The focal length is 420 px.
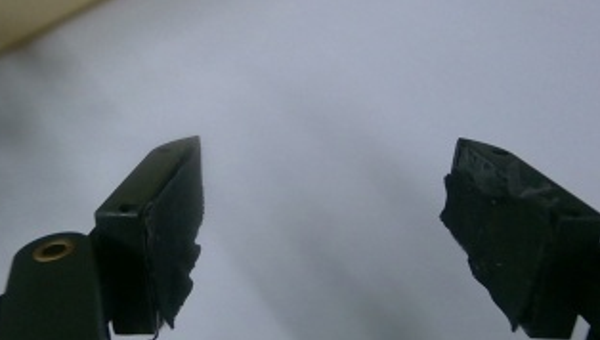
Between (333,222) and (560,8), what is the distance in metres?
0.218

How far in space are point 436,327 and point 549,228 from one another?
13.6 cm

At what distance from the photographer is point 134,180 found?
0.078 metres

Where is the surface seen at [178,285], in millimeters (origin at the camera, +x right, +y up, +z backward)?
(-24, -23, -83)

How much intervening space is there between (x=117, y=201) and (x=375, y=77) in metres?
0.215

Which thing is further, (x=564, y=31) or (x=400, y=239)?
(x=564, y=31)

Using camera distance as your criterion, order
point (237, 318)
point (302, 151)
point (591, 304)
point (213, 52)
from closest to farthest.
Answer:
point (591, 304) < point (237, 318) < point (302, 151) < point (213, 52)

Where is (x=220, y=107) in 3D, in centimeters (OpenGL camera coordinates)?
(-5.0, 3.9, -25.6)

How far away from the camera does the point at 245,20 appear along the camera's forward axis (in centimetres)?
29.2

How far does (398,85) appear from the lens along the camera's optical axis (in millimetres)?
257

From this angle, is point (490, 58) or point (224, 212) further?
point (490, 58)

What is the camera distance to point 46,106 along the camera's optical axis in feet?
0.869

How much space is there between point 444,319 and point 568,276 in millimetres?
132

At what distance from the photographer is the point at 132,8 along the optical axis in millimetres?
305

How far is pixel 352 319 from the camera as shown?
0.194 metres

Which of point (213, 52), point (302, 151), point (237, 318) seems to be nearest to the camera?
point (237, 318)

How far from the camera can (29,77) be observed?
0.913 feet

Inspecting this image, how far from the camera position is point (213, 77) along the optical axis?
26.8 cm

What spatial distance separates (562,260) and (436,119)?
7.14 inches

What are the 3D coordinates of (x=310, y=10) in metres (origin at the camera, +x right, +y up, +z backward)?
(0.007, 0.115, -0.293)

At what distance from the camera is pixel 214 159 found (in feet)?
0.783

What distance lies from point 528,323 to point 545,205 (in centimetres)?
2.2
